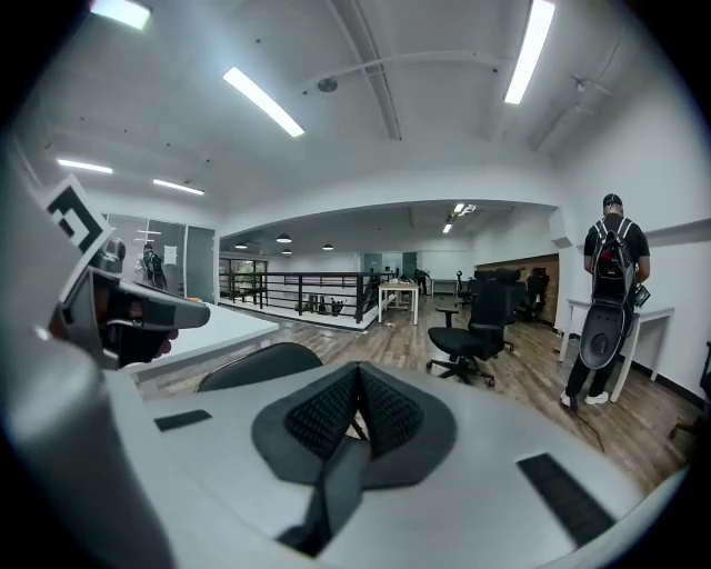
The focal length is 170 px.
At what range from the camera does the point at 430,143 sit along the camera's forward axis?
226.0 centimetres

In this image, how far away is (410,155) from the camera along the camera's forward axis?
240.4 cm

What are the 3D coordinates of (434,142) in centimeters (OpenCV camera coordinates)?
(131.1, -233.1, 222.9)

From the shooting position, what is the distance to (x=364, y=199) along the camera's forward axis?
9.030 feet

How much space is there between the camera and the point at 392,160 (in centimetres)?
251.9

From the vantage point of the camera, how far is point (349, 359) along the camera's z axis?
1.83 meters

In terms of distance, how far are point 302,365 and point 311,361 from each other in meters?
0.04

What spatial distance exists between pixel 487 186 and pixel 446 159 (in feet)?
2.58

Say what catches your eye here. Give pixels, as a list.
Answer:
- backrest (258, 366)

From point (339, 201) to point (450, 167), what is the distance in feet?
6.57

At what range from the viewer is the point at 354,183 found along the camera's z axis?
2.79m

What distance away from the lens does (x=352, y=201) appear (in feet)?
9.30

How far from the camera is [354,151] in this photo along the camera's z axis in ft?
8.92

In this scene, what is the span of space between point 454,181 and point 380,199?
4.080 feet

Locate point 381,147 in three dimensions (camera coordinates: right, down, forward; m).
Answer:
(0.432, -2.394, 2.549)
